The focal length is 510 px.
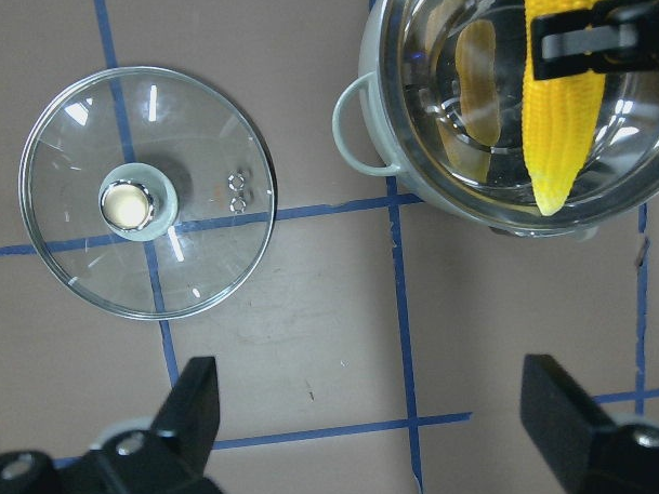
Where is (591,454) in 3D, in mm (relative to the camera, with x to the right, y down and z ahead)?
(55, 44, 106)

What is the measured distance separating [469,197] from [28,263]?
415 mm

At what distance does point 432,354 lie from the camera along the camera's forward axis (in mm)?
512

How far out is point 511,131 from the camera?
1.392 feet

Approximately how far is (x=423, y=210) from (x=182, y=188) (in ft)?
0.75

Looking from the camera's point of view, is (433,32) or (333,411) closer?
(433,32)

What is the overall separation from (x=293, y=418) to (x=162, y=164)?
287 millimetres

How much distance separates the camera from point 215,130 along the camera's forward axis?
1.530 ft

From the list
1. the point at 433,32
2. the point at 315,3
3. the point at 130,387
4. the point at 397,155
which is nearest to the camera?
the point at 397,155

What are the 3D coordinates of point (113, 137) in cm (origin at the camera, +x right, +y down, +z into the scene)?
(-19.9, -10.1, 46.7)

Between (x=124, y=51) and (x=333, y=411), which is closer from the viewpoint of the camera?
(x=124, y=51)

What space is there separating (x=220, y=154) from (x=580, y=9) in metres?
0.32

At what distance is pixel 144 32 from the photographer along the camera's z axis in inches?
17.69

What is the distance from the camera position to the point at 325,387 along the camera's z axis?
52.0 cm

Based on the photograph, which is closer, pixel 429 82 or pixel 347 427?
pixel 429 82

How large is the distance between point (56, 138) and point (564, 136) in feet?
1.39

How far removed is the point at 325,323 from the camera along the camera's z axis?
19.90 inches

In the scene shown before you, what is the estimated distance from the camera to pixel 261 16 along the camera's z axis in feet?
1.47

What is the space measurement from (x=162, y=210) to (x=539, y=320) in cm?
37.5

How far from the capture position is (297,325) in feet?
1.66

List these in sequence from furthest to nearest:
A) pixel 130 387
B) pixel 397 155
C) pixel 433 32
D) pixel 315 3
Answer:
pixel 130 387 > pixel 315 3 > pixel 433 32 > pixel 397 155

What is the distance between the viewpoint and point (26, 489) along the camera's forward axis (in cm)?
8.7

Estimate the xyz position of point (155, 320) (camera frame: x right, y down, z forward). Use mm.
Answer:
(-171, 72, 498)
